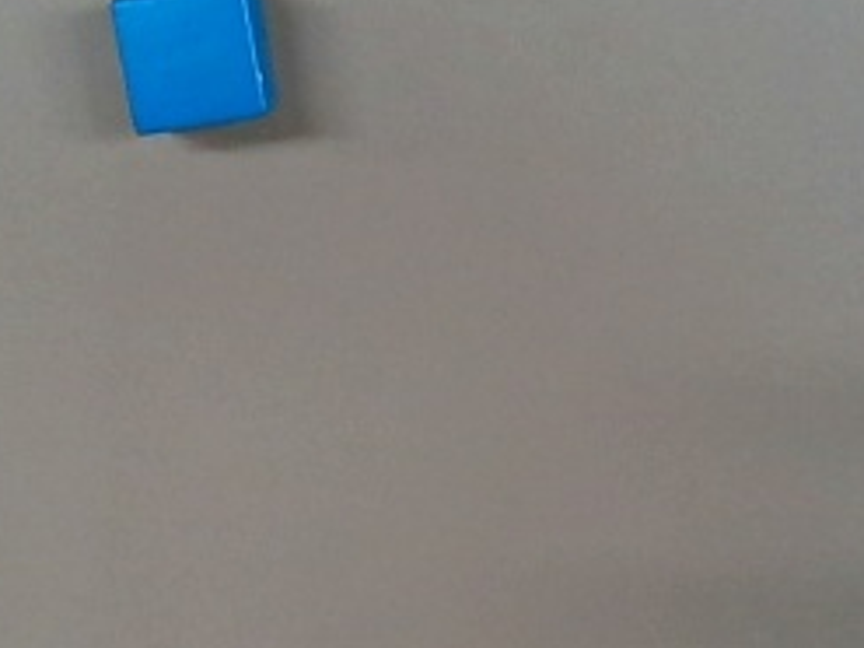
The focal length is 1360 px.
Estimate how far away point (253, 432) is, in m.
0.58
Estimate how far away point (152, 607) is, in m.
0.60
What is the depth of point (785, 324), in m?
0.56
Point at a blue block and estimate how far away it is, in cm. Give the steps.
Pixel: (194, 36)
Endpoints: (124, 67), (266, 43)
Span in pixels = √((266 - 124)² + (67 - 43)²) = 144 px
True span ≈ 5.1 cm
Depth = focal length × true span / span in pixels = 1360 × 5.1 / 144 = 48.2 cm
